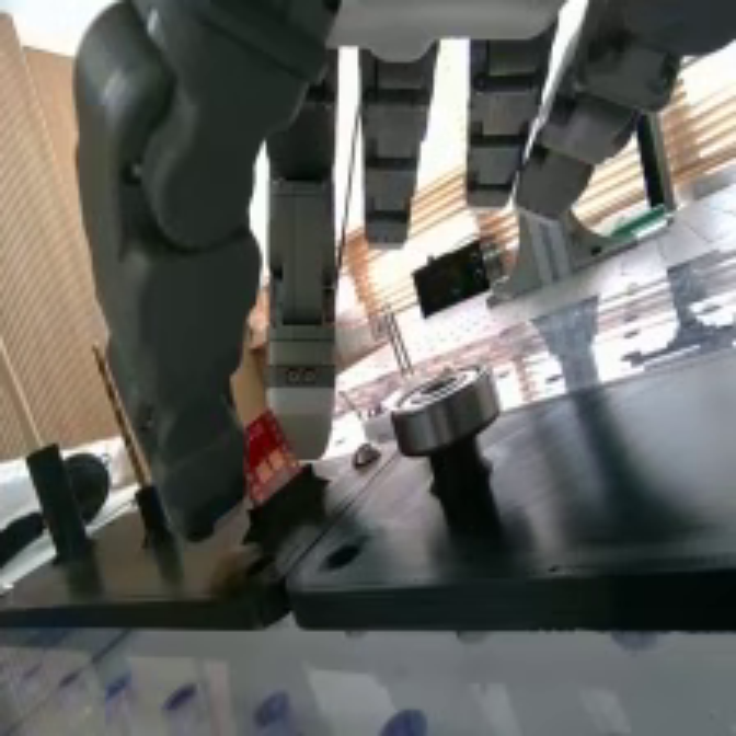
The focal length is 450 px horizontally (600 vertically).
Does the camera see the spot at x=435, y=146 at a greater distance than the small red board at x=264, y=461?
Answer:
Yes.
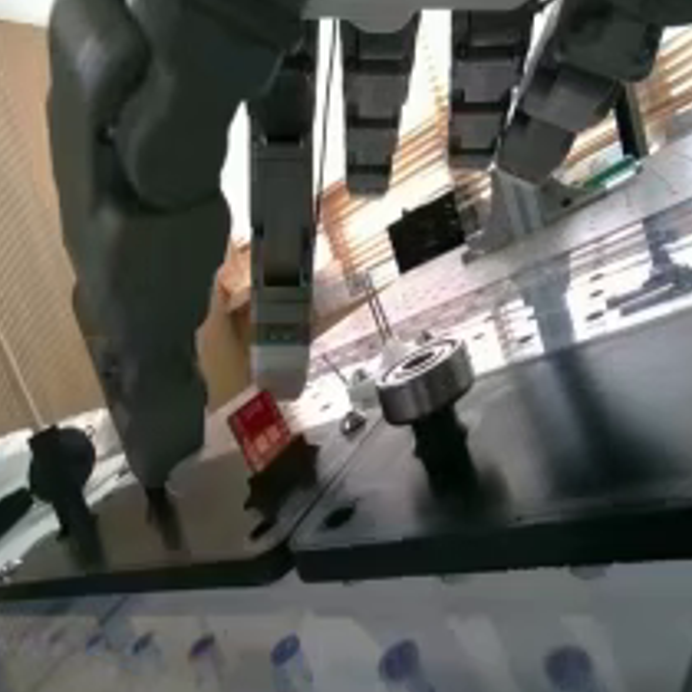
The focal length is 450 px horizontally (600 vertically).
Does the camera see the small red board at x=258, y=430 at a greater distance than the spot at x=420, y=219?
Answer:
No.
